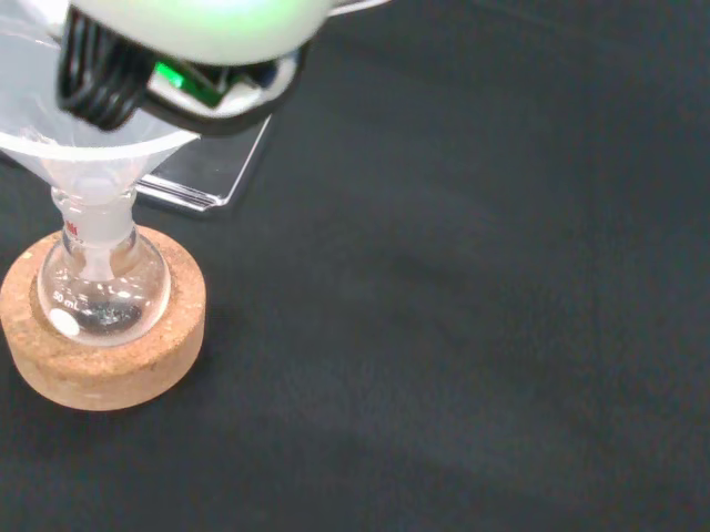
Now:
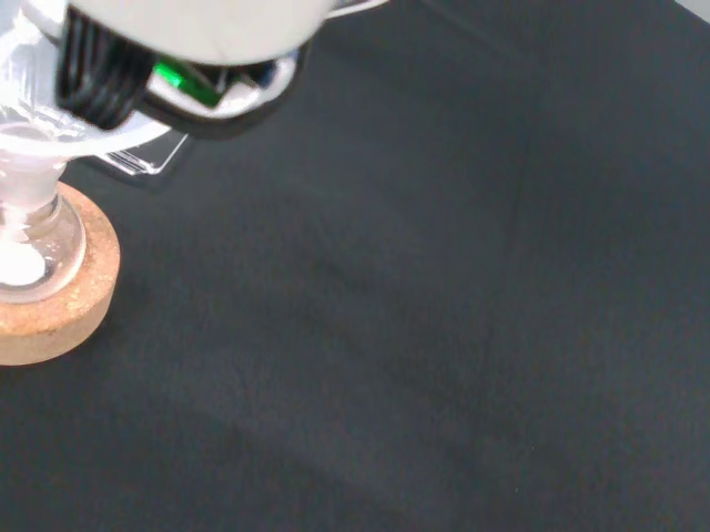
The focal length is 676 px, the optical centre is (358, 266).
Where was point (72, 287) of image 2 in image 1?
[165, 320]
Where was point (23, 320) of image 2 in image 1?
[124, 358]
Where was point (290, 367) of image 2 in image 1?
[391, 367]
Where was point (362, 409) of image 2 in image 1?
[474, 397]
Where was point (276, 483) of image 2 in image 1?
[401, 485]
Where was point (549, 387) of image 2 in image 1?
[672, 344]
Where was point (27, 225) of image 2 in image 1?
[109, 262]
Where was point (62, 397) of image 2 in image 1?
[174, 430]
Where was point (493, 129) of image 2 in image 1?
[550, 99]
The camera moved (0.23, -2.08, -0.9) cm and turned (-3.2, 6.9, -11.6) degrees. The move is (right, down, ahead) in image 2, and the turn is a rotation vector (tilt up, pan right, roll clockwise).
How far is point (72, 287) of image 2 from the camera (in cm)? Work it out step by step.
Same point in image 1: (165, 320)
Lens distortion: small
With the camera's turn undone = (165, 320) rotated by (3.2, -6.9, 11.6) degrees = (71, 234)
Shift in y = 234 - 287 = -53 px
Pixels from centre = 234 - 266 = -32 px
Depth = (focal length * move down - pixels from centre * move ahead) / shift = (676 * (-2.08) - (-32) * (-0.9)) / (-53) = (-1406.08 - 28.8) / (-53) = -1434.88 / (-53) = 27.1 cm
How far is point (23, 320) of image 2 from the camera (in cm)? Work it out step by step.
Same point in image 1: (124, 358)
Lens distortion: small
With the camera's turn undone = (124, 358) rotated by (3.2, -6.9, 11.6) degrees = (19, 264)
Shift in y = 264 - 320 = -56 px
Pixels from centre = 264 - 266 = -2 px
Depth = (focal length * move down - pixels from centre * move ahead) / shift = (676 * (-2.08) - (-2) * (-0.9)) / (-56) = (-1406.08 - 1.8) / (-56) = -1407.88 / (-56) = 25.1 cm
